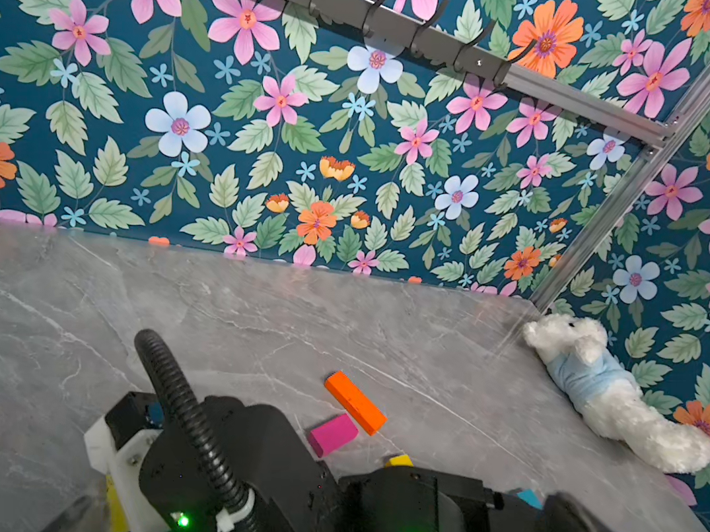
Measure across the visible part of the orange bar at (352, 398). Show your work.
True span ~ 9.0 cm
Endpoints: (331, 375), (379, 428)
Span in the image = sqrt((379 - 331)**2 + (428 - 375)**2) = 72 px
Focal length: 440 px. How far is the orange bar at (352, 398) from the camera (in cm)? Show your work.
Depth = focal length * true span / span in the image = 440 * 9.0 / 72 = 55.0 cm
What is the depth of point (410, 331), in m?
0.766
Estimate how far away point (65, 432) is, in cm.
44.3
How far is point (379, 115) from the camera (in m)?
0.681
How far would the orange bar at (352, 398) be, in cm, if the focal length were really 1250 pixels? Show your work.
Depth = focal length * true span / span in the image = 1250 * 9.0 / 72 = 156.2 cm
